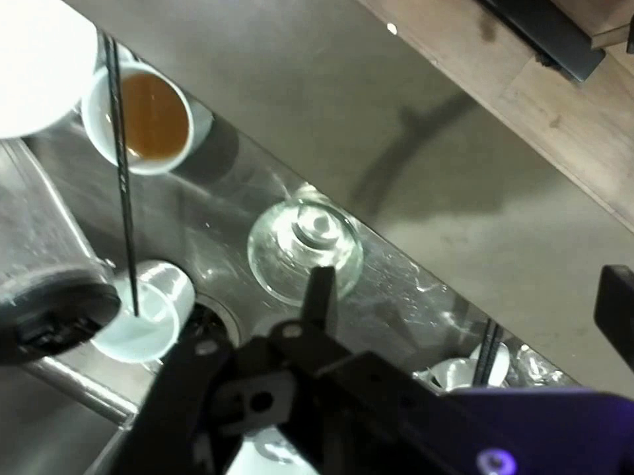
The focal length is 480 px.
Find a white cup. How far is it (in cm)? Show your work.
Location: (137, 338)
Opposite edges: (127, 362), (166, 262)
Apparent span = √((166 - 127)² + (362 - 262)²) = 107 px
Physical span ≈ 10.1 cm
Depth = focal length × physical span / apparent span = 480 × 10.1 / 107 = 45.3 cm
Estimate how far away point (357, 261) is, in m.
0.482
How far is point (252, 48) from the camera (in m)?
0.259
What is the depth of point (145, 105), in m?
0.413
